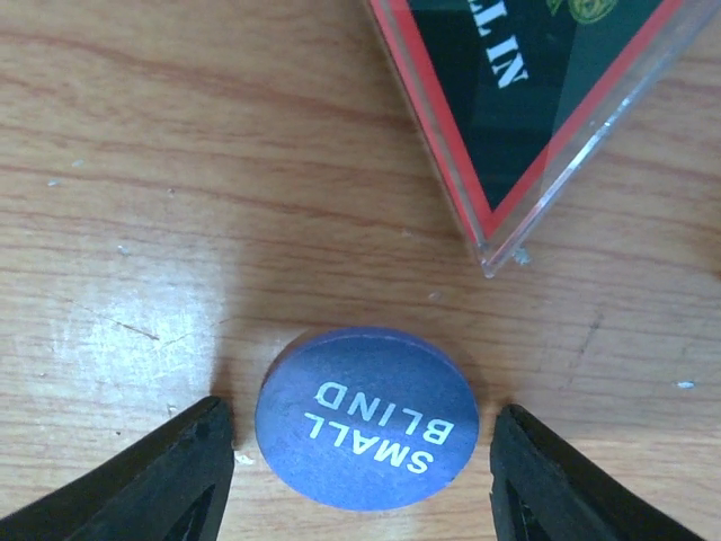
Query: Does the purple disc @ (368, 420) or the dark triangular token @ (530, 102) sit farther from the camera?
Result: purple disc
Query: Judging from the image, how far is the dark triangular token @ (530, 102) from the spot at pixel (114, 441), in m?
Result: 0.110
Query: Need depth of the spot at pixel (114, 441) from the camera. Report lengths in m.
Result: 0.100
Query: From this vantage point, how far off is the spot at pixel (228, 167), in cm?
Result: 7.6
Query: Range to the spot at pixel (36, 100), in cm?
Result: 7.2
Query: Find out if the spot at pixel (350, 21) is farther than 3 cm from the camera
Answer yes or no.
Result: yes
